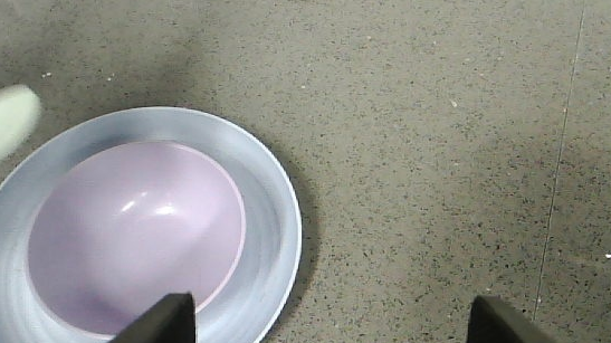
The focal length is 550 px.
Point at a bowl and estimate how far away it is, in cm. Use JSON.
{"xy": [142, 222], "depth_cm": 40.0}
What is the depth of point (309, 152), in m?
0.444
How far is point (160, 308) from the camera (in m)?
0.106
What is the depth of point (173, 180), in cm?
39.6
